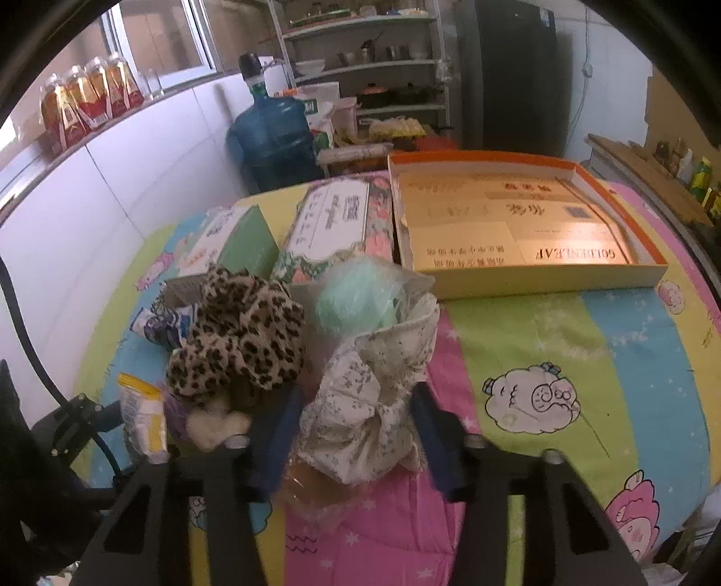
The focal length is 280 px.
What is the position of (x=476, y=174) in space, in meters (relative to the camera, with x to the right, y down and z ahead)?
(0.162, -0.190, 0.315)

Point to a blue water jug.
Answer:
(270, 139)

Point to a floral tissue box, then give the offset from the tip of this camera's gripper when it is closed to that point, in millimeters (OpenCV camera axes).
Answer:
(333, 225), offset (-18, -102, 64)

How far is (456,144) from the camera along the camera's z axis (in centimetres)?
97.1

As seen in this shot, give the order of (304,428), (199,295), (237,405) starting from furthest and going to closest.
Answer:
1. (199,295)
2. (237,405)
3. (304,428)

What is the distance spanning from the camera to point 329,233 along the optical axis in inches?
7.41

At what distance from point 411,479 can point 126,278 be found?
50.9cm

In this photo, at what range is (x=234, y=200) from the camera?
0.808 meters

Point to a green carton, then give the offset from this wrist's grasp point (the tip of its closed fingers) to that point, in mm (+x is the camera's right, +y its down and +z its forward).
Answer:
(235, 243), offset (-100, -94, 74)

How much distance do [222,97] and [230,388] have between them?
1031mm

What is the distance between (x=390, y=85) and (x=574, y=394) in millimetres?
2202

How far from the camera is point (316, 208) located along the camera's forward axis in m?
0.214

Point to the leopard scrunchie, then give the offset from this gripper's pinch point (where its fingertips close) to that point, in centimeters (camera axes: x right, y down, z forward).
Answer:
(243, 333), offset (-6.2, -2.6, 1.0)

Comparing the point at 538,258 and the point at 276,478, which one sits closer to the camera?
the point at 276,478

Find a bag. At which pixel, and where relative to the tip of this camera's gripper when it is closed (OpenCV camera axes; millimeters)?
(360,297), offset (0, -44, -10)

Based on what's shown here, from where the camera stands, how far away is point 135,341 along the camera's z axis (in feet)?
0.835

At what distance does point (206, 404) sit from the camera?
14.7cm

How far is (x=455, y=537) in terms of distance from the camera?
111 mm

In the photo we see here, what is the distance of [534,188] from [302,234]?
0.307 metres

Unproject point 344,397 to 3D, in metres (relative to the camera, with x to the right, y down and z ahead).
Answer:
(-0.005, 0.033, 0.108)

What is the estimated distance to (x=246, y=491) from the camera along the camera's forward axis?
61mm

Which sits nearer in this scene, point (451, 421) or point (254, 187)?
point (451, 421)

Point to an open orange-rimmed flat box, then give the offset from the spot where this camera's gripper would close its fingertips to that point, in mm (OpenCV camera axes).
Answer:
(532,283), offset (135, -61, 55)
